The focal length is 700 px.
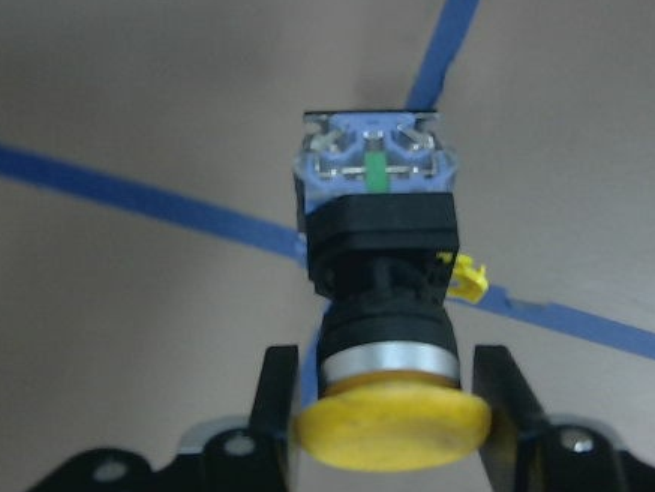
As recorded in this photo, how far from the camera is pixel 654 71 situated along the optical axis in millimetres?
222

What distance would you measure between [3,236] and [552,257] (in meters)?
0.17

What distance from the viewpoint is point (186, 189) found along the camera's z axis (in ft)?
0.71

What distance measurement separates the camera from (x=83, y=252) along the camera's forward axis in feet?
0.72

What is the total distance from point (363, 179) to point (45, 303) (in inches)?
4.46

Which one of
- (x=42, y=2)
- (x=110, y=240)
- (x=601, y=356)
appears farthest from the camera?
(x=601, y=356)

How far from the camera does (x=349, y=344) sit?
135 mm

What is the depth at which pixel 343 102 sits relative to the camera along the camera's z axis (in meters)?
0.21

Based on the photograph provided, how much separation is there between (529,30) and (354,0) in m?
0.06

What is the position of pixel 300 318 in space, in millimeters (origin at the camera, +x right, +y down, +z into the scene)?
(-9, 24, 230)

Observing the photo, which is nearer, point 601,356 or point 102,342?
point 102,342

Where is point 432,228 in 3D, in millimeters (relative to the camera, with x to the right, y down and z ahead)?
(22, -4, 144)

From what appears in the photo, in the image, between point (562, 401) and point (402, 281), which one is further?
point (562, 401)

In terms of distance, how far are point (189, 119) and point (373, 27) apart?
0.203 feet

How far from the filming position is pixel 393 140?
0.16 meters

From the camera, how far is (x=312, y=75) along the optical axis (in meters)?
0.21

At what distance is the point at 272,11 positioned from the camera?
20.4 cm

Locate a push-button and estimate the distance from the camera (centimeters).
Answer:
(379, 297), 13.9 centimeters
